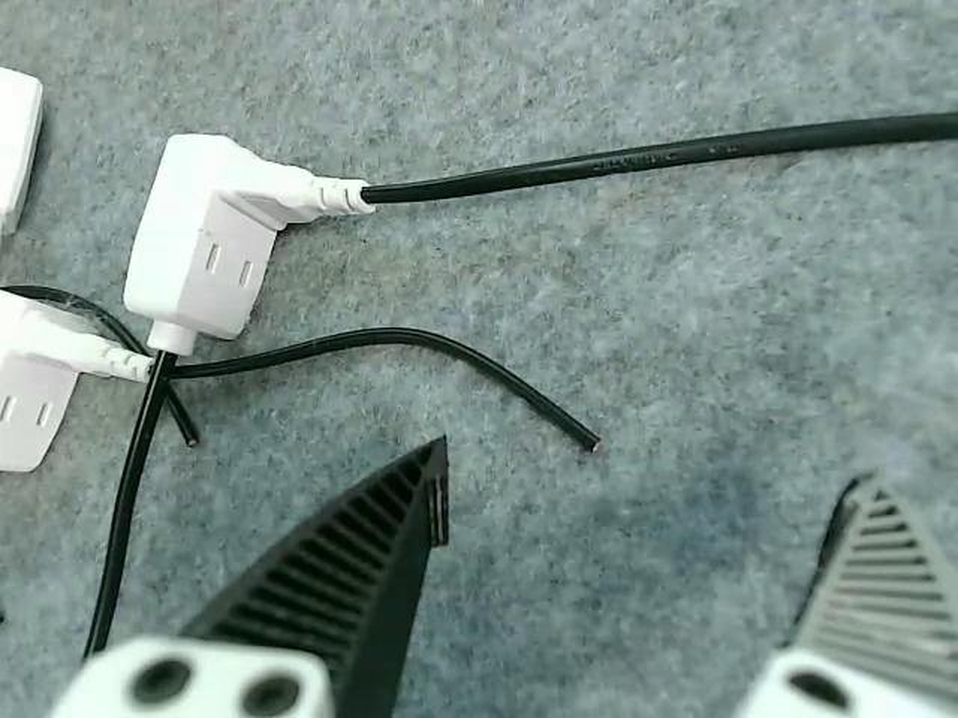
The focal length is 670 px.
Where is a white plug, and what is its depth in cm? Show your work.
Pixel: (220, 202)
Edges: (218, 337), (273, 163)
Span in the image = √((273 − 218)² + (337 − 163)²) = 182 px
Actual span ≈ 4.8 cm
Distance from the camera = focal length × actual span / span in the image = 670 × 4.8 / 182 = 17.7 cm
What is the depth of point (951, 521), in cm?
12.4
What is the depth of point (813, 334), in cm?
13.9
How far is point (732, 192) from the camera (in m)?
0.15
